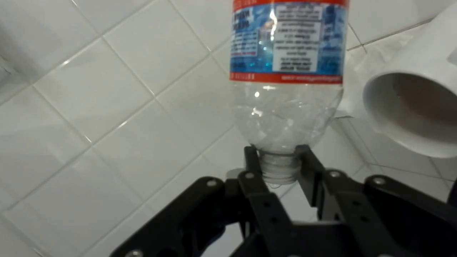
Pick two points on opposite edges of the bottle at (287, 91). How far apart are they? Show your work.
Real size ≈ 6.0 cm
Edges: (233, 89), (342, 93)
Size in pixels = √((342 − 233)² + (93 − 89)²) = 109 px
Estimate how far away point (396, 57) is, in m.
0.187
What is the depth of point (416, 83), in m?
0.218
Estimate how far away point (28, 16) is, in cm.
34.0
